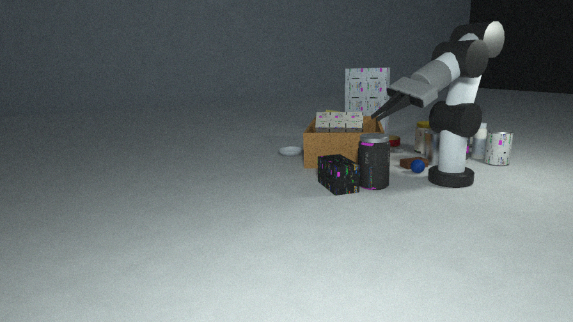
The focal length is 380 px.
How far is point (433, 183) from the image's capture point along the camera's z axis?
3.488 ft

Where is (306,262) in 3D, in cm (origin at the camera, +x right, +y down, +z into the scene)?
(3.5, 18.1, 67.5)

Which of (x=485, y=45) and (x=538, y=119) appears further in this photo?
(x=538, y=119)

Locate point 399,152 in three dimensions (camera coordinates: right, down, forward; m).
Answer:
(0.424, -0.032, 1.430)

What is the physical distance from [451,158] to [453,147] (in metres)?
0.032

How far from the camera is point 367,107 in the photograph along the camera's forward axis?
1.678 metres

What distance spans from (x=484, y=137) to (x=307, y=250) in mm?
884

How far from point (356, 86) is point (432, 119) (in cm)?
67.2

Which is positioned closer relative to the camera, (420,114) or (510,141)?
(510,141)

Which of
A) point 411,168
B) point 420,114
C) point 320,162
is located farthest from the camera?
point 420,114

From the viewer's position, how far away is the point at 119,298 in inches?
23.24

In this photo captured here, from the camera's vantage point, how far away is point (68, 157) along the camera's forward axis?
156.9 centimetres

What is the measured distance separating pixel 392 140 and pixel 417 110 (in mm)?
1204

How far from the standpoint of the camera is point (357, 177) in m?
1.011

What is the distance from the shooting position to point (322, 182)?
3.573 feet

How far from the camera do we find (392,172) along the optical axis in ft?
3.926

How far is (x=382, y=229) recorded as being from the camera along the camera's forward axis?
2.609 feet
